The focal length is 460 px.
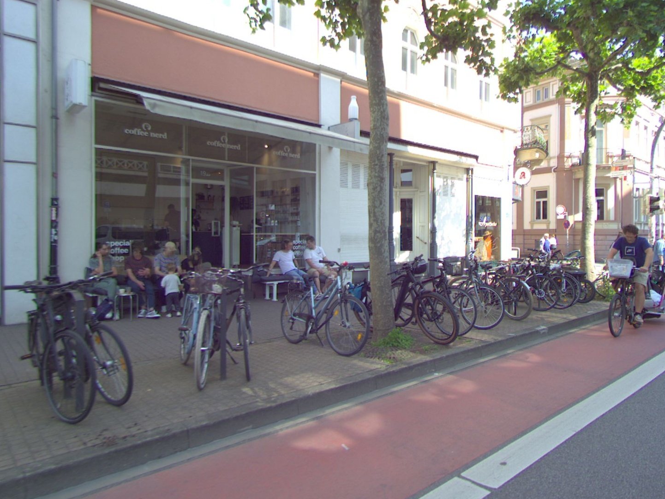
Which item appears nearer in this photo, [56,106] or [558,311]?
[56,106]

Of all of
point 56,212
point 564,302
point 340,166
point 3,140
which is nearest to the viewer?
point 3,140

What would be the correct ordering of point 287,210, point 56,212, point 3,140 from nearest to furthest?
point 3,140 < point 56,212 < point 287,210

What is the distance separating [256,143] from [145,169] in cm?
350

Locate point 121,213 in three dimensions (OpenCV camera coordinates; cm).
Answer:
(-632, -106, 1397)

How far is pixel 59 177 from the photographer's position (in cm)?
809

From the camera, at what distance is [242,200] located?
15760 millimetres

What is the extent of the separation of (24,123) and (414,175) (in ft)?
37.2

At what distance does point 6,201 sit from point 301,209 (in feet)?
21.7

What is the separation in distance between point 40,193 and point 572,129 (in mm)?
30133

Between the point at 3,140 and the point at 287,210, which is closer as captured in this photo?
the point at 3,140

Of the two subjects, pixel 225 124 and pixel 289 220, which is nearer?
pixel 225 124

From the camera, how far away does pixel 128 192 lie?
14039mm

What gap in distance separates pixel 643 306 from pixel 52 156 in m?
10.2

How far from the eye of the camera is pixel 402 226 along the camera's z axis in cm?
1909

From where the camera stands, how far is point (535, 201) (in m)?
31.9

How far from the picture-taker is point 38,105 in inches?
302

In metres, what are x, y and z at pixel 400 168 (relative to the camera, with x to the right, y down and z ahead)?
(2.39, -2.72, 15.79)

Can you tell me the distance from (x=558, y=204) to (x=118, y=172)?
26.5 m

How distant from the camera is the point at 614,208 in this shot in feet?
94.2

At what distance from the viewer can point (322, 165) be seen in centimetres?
1186

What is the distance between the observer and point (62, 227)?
8121 millimetres

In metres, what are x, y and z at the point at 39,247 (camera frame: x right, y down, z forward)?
(-4.88, -0.03, 7.83)
